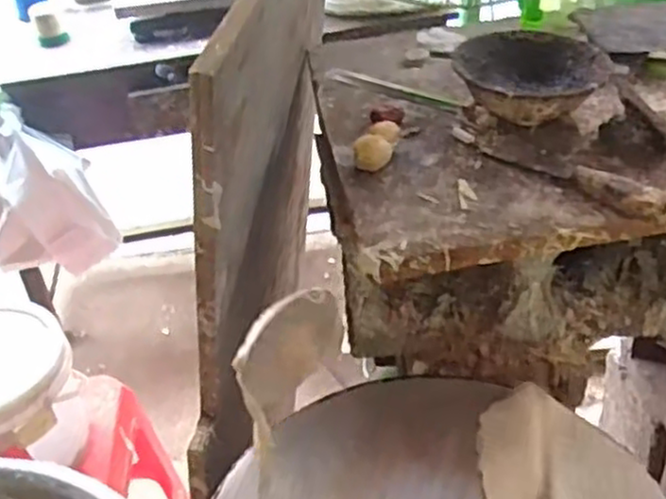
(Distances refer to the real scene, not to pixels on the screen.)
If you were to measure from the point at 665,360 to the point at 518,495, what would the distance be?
71.5 cm

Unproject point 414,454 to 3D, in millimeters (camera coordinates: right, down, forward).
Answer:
(69, 174, 642)

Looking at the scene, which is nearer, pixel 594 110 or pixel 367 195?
pixel 367 195

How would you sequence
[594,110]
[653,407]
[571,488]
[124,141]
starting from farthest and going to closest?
[124,141] → [653,407] → [594,110] → [571,488]

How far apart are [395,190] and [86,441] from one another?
76.9 cm

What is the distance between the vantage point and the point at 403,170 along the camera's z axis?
27.75 inches

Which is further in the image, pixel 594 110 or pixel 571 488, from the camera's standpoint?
pixel 594 110

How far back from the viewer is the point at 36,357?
3.687ft

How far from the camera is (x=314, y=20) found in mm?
1018

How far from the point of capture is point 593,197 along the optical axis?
0.65 meters

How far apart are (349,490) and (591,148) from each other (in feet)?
1.24

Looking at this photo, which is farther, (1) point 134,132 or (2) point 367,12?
(1) point 134,132

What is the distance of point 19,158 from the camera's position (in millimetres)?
1674

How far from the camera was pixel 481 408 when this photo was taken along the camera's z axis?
679 mm

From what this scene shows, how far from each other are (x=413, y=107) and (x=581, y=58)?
0.568 feet

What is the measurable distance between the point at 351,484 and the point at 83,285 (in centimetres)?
161.3

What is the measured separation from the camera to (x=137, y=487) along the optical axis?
1480 millimetres

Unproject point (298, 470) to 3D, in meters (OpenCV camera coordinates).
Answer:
(-0.029, 0.188, 0.640)

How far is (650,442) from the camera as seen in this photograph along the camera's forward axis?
4.184 ft

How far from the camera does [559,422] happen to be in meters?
0.64

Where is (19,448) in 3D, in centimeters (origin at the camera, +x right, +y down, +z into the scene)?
(-43.8, 27.8, 104.9)

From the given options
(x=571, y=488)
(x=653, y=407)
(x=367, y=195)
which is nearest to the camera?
(x=571, y=488)

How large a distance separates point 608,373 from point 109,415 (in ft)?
2.92
